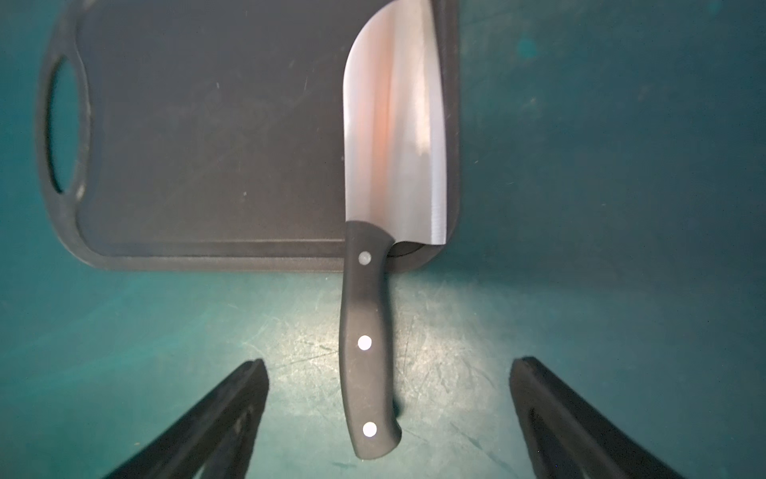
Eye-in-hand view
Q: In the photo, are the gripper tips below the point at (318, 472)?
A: no
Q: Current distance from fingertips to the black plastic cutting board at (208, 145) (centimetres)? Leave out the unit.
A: 20.0
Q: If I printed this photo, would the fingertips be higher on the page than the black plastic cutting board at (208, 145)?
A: no
